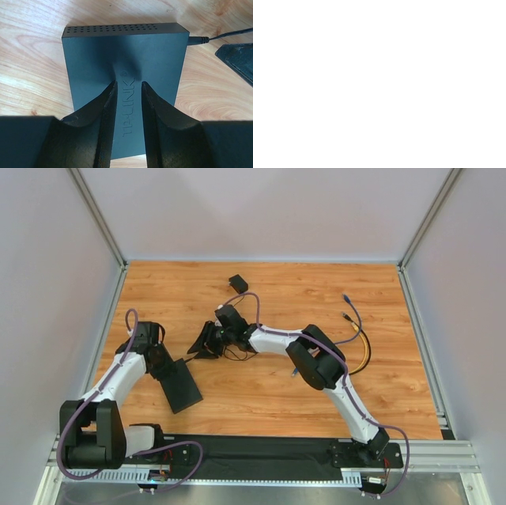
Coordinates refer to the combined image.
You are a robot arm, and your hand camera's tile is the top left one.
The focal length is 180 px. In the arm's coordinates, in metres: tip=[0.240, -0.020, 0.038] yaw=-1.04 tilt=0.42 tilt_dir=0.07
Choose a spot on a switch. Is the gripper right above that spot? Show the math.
Switch: at (123, 56)
Where the gripper would land: (127, 82)
Offset right in the image ≈ -0.004 m
Offset up in the image ≈ 0.027 m
Image right, in the arm's axes = (cos(yaw), sin(yaw)) = (cos(-1.04), sin(-1.04)) = (0.506, -0.862)
Image up, in the arm's axes = (-sin(yaw), cos(yaw)) = (0.862, 0.506)
Move = offset right × image right + offset up × image up = -0.004 × (0.506, -0.862) + 0.027 × (0.862, 0.506) = (0.021, 0.017) m
New position = tip + move = (0.240, -0.020) + (0.021, 0.017) = (0.261, -0.003) m
Length of the move = √(0.021² + 0.017²) = 0.027 m
Lined up (within 0.02 m)? 0.027 ≥ 0.02, so no
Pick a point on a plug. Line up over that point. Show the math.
Plug: at (197, 40)
Where the gripper would land: (127, 82)
Offset right in the image ≈ 0.067 m
Offset up in the image ≈ 0.030 m
Image right, in the arm's axes = (cos(yaw), sin(yaw)) = (cos(-1.04), sin(-1.04)) = (0.506, -0.862)
Image up, in the arm's axes = (-sin(yaw), cos(yaw)) = (0.862, 0.506)
Move = offset right × image right + offset up × image up = 0.067 × (0.506, -0.862) + 0.030 × (0.862, 0.506) = (0.060, -0.043) m
New position = tip + move = (0.240, -0.020) + (0.060, -0.043) = (0.300, -0.063) m
Length of the move = √(0.060² + (-0.043)²) = 0.074 m
Lined up to begin with (within 0.02 m)? 0.074 ≥ 0.02, so no
